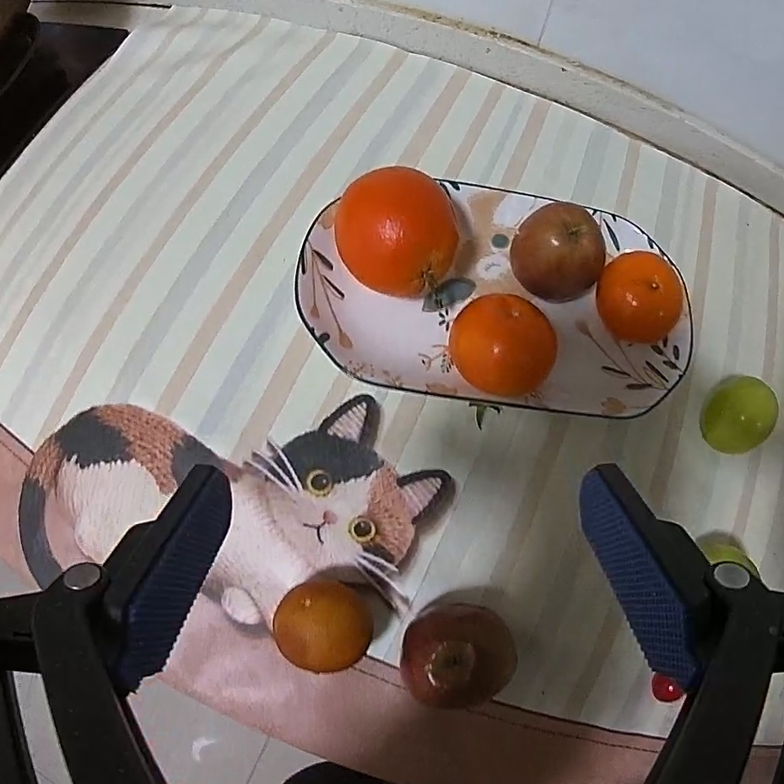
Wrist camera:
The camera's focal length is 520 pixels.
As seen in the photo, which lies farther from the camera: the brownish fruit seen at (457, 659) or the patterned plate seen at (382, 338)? patterned plate
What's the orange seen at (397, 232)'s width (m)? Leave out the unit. 0.074
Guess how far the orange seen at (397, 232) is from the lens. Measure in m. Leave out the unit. 0.286
